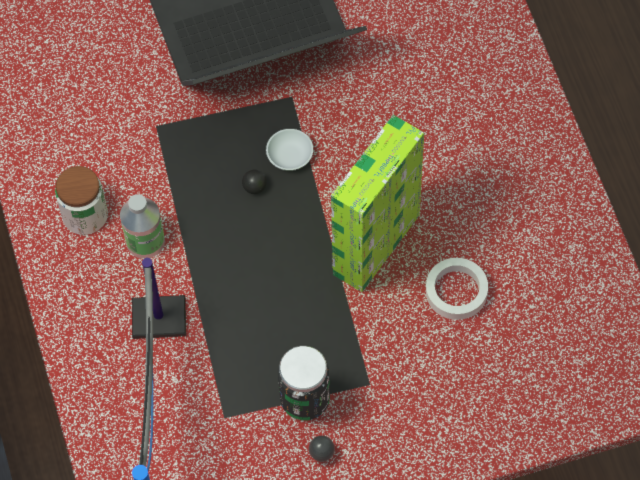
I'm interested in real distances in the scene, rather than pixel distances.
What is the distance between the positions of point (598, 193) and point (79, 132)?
3.010 feet

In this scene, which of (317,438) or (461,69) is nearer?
(317,438)

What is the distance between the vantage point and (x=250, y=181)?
350.1cm

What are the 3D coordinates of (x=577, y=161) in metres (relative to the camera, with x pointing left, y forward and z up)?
(-0.450, 3.553, 0.137)

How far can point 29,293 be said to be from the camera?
11.347 ft

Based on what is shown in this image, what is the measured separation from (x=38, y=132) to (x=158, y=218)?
1.105 feet

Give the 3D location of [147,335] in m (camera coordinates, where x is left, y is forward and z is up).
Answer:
(0.272, 3.201, -0.150)

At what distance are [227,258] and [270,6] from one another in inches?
19.91

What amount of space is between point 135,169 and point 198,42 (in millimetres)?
273

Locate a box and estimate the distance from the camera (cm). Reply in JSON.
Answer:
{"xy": [377, 203], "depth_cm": 322.9}

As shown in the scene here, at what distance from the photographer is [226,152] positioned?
3573 millimetres

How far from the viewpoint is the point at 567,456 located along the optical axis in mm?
3314

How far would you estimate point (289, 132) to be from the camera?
11.701 feet

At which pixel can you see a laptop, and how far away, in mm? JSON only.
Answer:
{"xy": [242, 32], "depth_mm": 3666}

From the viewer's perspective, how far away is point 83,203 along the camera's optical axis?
340.6cm

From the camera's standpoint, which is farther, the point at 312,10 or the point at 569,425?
the point at 312,10

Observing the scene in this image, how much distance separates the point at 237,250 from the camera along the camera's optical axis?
348.8 centimetres

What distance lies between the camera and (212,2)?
3.697 m

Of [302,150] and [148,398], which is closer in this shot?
[148,398]
